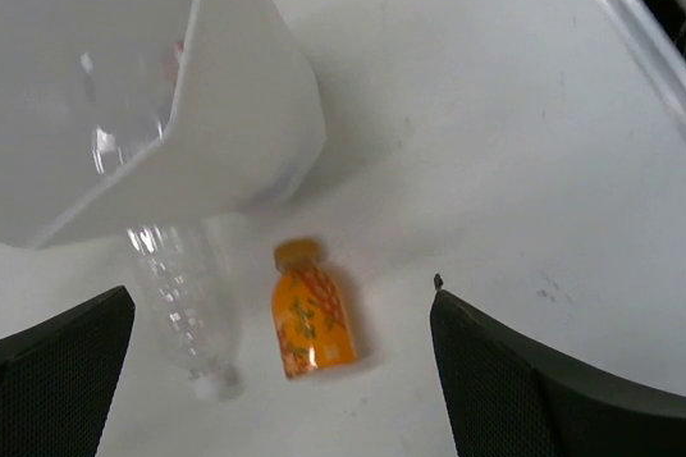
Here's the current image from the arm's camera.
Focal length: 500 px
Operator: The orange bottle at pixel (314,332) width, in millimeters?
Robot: Maybe 60 millimeters.
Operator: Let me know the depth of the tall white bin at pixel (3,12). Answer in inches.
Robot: About 12.3 inches from the camera.
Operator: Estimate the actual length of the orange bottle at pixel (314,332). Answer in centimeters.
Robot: 11.4 centimeters or so.
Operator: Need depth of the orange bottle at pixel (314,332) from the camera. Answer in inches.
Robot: It's about 16.0 inches away.
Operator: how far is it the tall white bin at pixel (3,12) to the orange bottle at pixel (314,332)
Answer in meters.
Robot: Estimated: 0.310 meters.
